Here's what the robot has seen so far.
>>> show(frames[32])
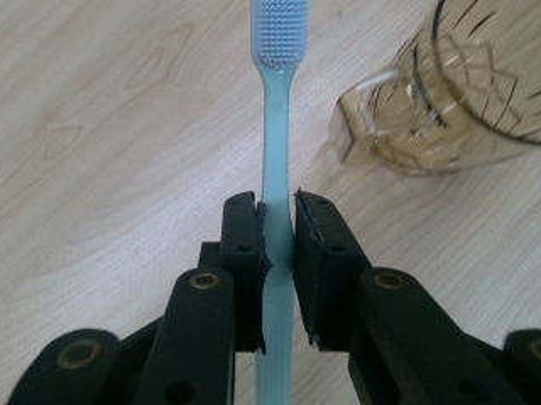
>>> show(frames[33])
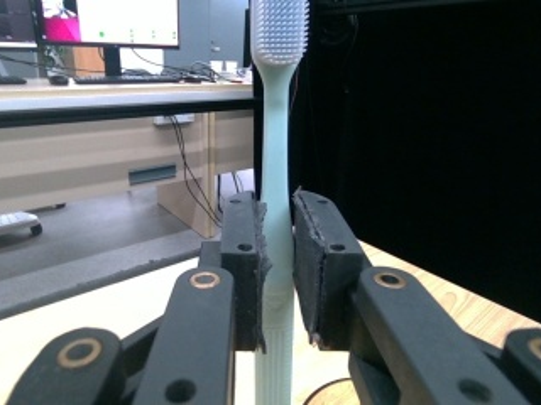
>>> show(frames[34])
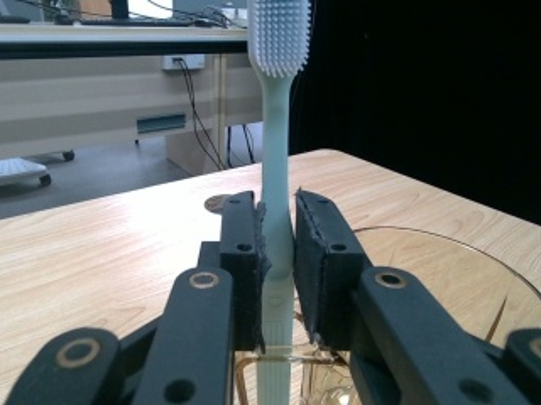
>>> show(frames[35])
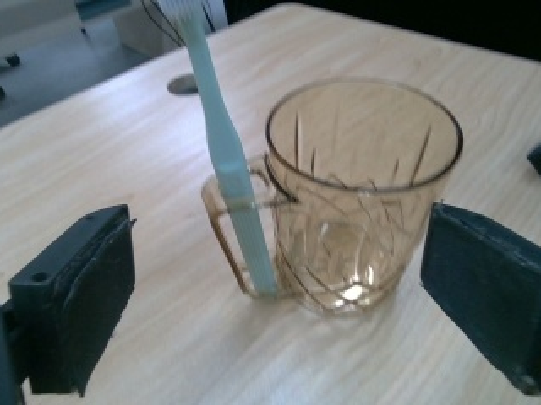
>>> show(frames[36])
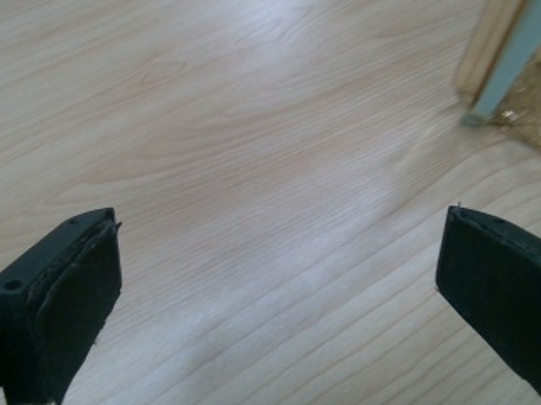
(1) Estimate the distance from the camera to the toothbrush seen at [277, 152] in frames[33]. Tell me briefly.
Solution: Looks like 10.0 cm.
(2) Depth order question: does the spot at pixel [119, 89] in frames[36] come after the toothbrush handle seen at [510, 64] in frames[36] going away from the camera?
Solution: Yep
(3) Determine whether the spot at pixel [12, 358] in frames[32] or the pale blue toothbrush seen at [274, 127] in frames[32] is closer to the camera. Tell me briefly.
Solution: That's the pale blue toothbrush seen at [274, 127] in frames[32].
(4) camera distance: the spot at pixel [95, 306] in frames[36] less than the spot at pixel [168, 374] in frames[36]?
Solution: Yep
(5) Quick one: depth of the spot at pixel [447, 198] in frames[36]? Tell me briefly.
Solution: I'd say 19.0 cm.
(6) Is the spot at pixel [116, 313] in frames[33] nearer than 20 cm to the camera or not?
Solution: Nope
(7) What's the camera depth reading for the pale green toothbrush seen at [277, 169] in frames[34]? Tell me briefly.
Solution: Close to 9.7 cm.
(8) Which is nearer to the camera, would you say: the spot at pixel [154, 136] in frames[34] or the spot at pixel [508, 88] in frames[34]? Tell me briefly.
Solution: Looks like the spot at pixel [508, 88] in frames[34].
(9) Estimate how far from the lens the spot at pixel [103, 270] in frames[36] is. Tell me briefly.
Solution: Approximately 8.2 cm.
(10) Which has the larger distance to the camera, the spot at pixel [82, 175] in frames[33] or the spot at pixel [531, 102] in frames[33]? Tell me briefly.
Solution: The spot at pixel [82, 175] in frames[33] sits farther back.
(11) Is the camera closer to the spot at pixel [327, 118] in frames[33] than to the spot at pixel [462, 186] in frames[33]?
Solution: Nope
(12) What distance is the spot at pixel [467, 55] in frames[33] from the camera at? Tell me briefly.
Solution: About 105.3 cm.
